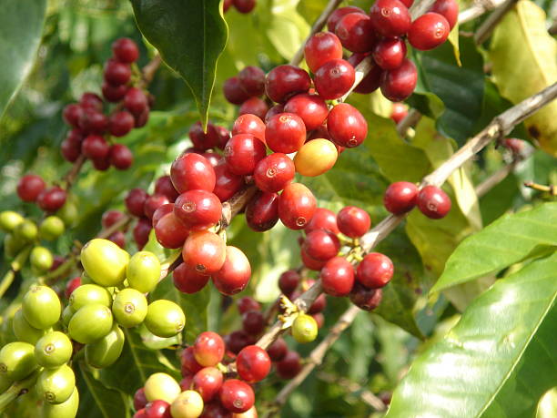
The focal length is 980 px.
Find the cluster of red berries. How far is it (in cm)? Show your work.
Position in the image: (116, 118)
Edges: (90, 159), (135, 43)
Size in pixels = √((135 − 90)² + (159 − 43)²) = 124 px
True size ≈ 5.8 cm
Distance from the camera = focal length × true size ÷ size in pixels = 980 × 5.8 ÷ 124 = 45.8 cm
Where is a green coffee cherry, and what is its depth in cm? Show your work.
Position in the image: (105, 261)
Edges: (86, 243), (123, 280)
Size in pixels = √((123 − 86)² + (280 − 243)²) = 52 px
True size ≈ 1.5 cm
Distance from the camera = focal length × true size ÷ size in pixels = 980 × 1.5 ÷ 52 = 28.3 cm
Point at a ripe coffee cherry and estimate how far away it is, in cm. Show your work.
Position in the image: (233, 272)
Edges: (226, 294), (240, 249)
Size in pixels = √((240 − 226)² + (294 − 249)²) = 47 px
True size ≈ 1.4 cm
Distance from the camera = focal length × true size ÷ size in pixels = 980 × 1.4 ÷ 47 = 29.2 cm
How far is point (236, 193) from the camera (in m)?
0.303
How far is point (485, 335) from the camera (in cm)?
30.2
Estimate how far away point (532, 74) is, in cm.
40.5
